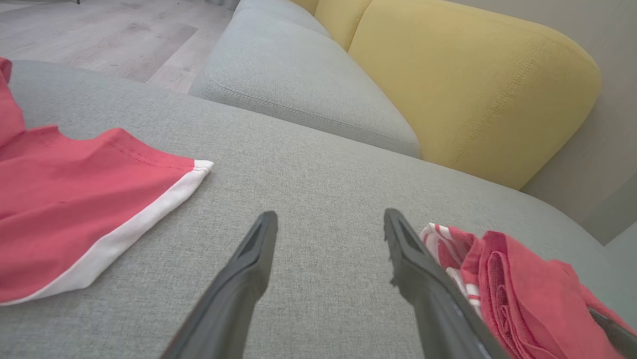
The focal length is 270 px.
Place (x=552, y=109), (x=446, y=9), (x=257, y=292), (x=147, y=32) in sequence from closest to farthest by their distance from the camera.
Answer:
(x=257, y=292) < (x=552, y=109) < (x=446, y=9) < (x=147, y=32)

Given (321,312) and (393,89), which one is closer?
(321,312)

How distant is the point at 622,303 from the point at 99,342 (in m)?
0.554

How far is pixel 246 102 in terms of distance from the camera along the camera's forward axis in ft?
1.781

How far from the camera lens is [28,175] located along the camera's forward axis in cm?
16.3

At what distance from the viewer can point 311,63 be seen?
2.531 feet

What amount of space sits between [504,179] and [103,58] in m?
1.583

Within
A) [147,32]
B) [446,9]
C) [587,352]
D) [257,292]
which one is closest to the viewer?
[257,292]

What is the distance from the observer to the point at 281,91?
57.9 centimetres

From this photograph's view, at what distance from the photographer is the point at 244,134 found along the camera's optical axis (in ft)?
1.070

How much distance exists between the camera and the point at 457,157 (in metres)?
0.672

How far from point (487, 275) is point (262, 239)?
192 mm

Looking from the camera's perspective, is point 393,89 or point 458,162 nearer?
point 458,162

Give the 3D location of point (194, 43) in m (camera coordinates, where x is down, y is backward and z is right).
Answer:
(-0.860, -1.766, -0.782)

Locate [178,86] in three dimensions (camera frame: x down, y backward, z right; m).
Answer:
(-0.405, -1.208, -0.606)

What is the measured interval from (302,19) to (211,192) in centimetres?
178.1

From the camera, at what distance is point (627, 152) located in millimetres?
569

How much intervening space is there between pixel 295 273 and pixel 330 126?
1.488 ft

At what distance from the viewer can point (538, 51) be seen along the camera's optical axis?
21.56 inches

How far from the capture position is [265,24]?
3.346 ft

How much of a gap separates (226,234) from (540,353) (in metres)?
0.228

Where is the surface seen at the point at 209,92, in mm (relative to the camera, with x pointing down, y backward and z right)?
(-170, -543, -213)

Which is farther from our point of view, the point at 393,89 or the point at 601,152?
the point at 393,89
